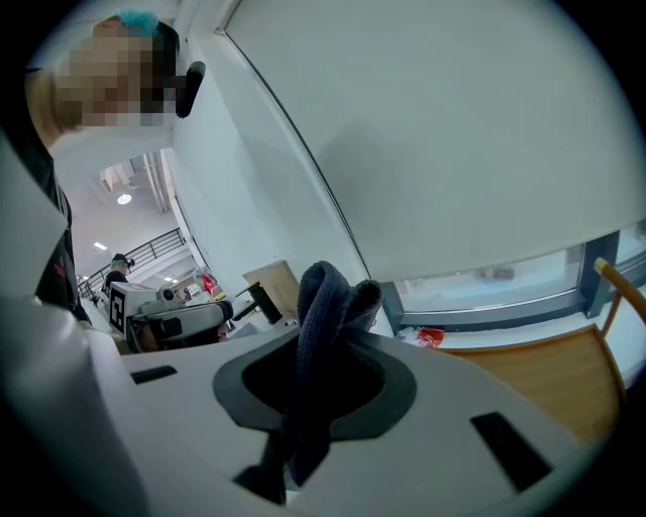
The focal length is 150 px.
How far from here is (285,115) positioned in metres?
0.464

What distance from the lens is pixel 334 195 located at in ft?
1.658

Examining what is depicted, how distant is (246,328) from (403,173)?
2.859 ft

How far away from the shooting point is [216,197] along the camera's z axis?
0.808m

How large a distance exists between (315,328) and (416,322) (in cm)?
76.3

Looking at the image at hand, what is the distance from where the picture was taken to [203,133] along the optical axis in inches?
24.29

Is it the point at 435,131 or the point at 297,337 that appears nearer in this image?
the point at 297,337

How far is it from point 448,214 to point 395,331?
0.586 metres

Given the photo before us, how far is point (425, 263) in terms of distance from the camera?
403 millimetres

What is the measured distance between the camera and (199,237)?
152.4 centimetres

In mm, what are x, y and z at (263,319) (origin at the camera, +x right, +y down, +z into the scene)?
(-256, 295, 610)

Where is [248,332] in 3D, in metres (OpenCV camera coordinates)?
(-0.358, 0.391, 0.645)

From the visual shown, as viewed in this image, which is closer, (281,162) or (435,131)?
(435,131)

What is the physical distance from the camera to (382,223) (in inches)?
17.53

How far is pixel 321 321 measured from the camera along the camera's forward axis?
81 millimetres

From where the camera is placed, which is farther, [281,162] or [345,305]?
[281,162]

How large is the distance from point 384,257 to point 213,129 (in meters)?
1.031

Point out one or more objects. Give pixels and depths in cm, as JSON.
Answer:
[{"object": "cloth", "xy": [326, 302], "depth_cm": 8.4}]
